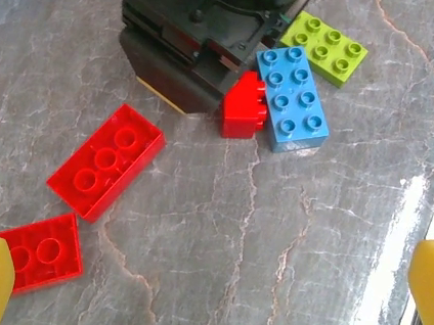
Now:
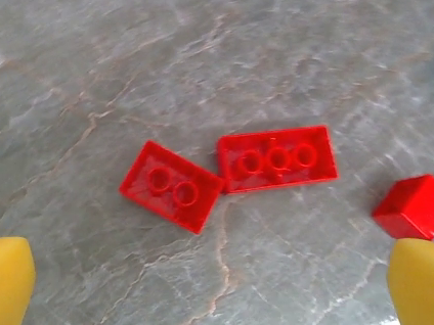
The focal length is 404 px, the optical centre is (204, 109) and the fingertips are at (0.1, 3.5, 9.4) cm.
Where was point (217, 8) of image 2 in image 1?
out of view
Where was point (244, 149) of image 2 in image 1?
[74, 174]
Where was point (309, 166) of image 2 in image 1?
[135, 142]
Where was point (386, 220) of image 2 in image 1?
[229, 130]
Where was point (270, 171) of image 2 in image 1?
[108, 172]
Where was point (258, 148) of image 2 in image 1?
[85, 164]
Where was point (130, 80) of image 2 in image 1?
out of view
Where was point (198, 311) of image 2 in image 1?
out of view
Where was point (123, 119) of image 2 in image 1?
out of view
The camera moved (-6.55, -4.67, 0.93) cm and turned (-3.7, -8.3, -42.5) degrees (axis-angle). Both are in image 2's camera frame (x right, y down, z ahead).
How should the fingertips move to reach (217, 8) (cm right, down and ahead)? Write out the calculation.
Match in image 1: out of view, so can't triangulate
Estimated depth ≈ 27.6 cm
Right of the camera = (x - centre x) × depth / focal length = (217 - 204) × 27.6 / 404 = 0.9 cm
Down from the camera = (y - centre y) × depth / focal length = (8 - 109) × 27.6 / 404 = -6.9 cm
Offset = (right, down, depth) - fingertips = (0.9, -6.9, 27.6) - (0.1, 3.5, 9.4) = (0.8, -10.4, 18.2) cm
Between the fingers? no
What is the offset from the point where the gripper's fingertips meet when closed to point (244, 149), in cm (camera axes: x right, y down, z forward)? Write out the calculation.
Match in image 1: (74, 174)
Lens distortion: small
With the camera's turn undone = (74, 174) rotated by (3.7, 8.3, 42.5) degrees = (131, 68)
Parallax in x = 131 - 244 = -113 px
Pixels from centre = 131 - 204 = -73 px
Depth = (focal length × move right - pixels from centre × move ahead) / parallax = (404 × (-6.55) - (-73) × 0.93) / (-113) = (-2646.2 - (-67.89)) / (-113) = -2578.31 / (-113) = 22.8 cm
Right of the camera = (x - centre x) × depth / focal length = (244 - 204) × 22.8 / 404 = 2.3 cm
Down from the camera = (y - centre y) × depth / focal length = (149 - 109) × 22.8 / 404 = 2.3 cm
Offset = (right, down, depth) - fingertips = (2.3, 2.3, 22.8) - (0.1, 3.5, 9.4) = (2.2, -1.2, 13.4) cm
Between the fingers? no
